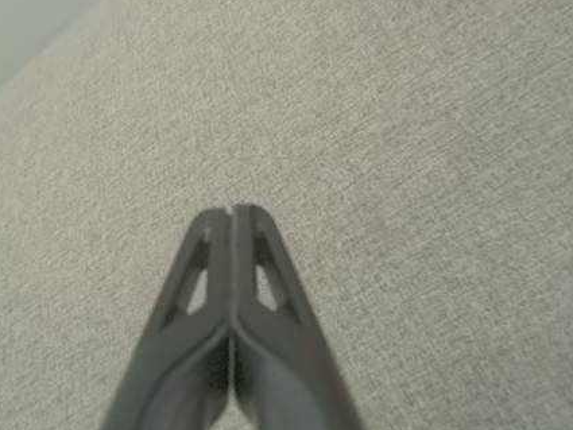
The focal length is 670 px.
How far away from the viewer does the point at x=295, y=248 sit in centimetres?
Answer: 20.9 cm
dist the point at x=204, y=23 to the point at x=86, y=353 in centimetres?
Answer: 16.1 cm
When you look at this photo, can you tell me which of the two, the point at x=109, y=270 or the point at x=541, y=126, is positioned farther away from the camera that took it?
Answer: the point at x=109, y=270
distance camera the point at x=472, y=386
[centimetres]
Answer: 16.6 cm
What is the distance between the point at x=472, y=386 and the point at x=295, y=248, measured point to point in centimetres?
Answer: 6.6 cm
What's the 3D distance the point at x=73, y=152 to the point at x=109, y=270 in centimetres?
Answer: 9.0 cm
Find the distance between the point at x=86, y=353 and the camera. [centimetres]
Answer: 24.0 cm
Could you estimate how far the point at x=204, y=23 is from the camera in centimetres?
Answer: 30.8 cm
